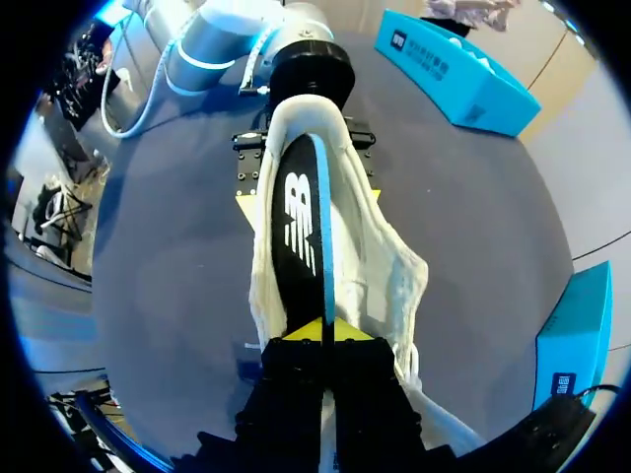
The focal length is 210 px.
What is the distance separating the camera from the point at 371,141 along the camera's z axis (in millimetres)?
181

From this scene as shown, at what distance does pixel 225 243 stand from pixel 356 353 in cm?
16.4

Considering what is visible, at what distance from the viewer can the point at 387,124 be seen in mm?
261

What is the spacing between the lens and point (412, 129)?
0.266 metres

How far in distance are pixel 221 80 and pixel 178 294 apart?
1.305 ft

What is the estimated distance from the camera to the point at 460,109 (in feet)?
0.840

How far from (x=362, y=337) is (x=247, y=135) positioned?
0.590ft

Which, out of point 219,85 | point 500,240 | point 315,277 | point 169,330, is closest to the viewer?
point 315,277

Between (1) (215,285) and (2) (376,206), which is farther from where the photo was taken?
(1) (215,285)

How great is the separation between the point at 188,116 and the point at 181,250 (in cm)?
24.0

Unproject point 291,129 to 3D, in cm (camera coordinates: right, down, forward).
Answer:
(-2.2, -6.5, 10.5)

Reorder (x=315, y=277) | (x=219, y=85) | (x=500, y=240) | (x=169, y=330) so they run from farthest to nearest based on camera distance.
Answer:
(x=219, y=85) > (x=500, y=240) > (x=169, y=330) > (x=315, y=277)

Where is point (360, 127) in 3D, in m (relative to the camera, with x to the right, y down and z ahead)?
(0.030, -0.110, 0.176)

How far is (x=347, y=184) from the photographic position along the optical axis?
0.129m

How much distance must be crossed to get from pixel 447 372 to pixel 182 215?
342 mm

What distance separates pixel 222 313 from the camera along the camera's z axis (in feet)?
0.544

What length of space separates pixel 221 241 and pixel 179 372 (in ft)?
0.491

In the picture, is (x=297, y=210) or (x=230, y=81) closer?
(x=297, y=210)

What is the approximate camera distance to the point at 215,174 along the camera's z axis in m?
0.209

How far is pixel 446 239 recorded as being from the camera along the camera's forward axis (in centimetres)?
21.3

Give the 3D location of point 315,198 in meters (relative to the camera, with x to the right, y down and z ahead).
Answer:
(-0.007, -0.020, 0.096)

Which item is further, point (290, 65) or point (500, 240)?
point (500, 240)

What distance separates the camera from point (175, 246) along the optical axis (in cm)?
17.8
